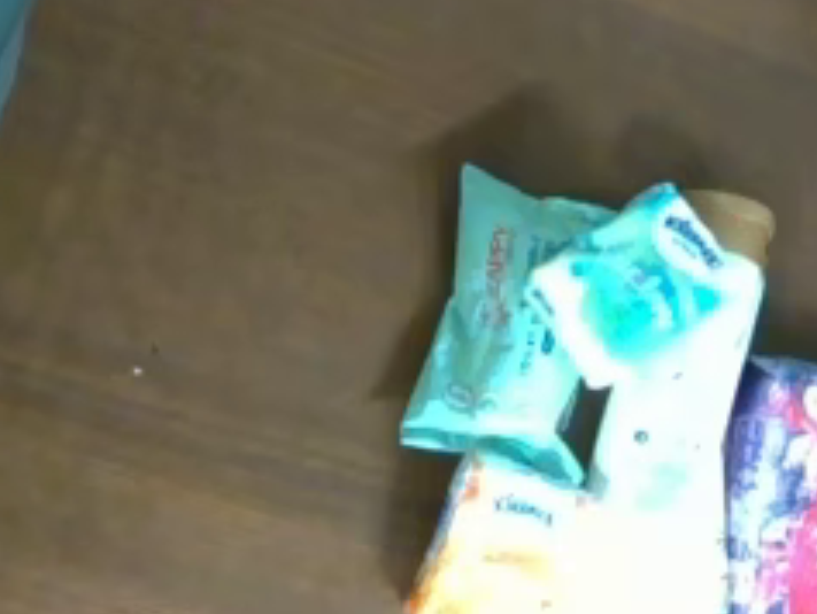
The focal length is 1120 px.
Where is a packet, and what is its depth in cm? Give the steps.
Location: (494, 391)
Opposite edges: (491, 451), (548, 202)
Size in pixels = sqrt((548 - 491)**2 + (451 - 202)**2) = 255 px
True size ~ 11.1 cm
Distance = focal length * true size / size in pixels = 1120 * 11.1 / 255 = 48.8 cm
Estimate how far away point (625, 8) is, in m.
0.55
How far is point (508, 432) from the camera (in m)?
0.46
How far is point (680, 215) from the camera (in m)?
0.46
